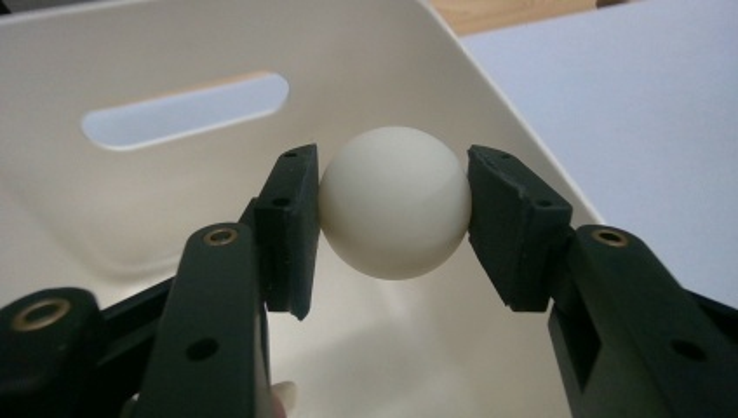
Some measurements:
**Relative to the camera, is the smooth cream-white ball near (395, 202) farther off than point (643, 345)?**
yes

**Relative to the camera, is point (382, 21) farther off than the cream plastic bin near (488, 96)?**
yes

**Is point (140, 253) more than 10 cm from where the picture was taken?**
yes

